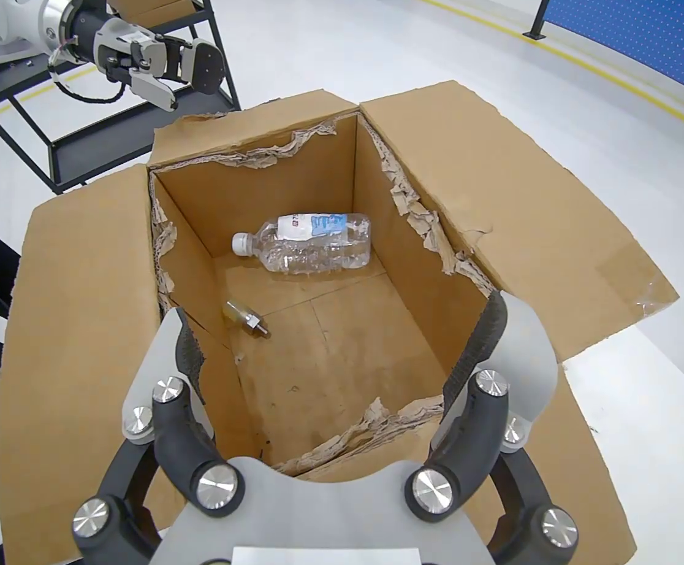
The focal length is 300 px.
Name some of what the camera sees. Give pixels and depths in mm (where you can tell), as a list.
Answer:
- small metal fitting [244, 318]: 352 mm
- clear plastic bottle [310, 243]

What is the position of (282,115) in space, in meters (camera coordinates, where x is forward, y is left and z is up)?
(0.322, 0.068, 0.180)

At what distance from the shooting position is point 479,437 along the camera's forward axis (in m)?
0.065

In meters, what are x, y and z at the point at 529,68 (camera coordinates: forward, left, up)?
(2.006, -1.287, 1.477)

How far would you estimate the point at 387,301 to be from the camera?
0.374 m

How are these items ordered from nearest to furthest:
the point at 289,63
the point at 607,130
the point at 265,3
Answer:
the point at 607,130 < the point at 289,63 < the point at 265,3

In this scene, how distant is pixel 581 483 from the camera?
159 millimetres

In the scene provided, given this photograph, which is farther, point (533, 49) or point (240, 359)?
point (533, 49)

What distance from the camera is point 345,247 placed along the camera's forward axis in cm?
36.3

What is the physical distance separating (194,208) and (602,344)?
51.4 cm

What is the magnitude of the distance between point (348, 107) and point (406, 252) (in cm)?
16.7

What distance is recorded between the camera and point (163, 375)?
85mm

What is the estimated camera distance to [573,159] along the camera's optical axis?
4.881 ft

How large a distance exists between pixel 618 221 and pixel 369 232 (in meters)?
0.234

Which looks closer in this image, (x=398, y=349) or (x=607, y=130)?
(x=398, y=349)

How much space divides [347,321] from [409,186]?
0.173 meters

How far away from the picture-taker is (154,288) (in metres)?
0.218

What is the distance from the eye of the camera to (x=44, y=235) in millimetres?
246
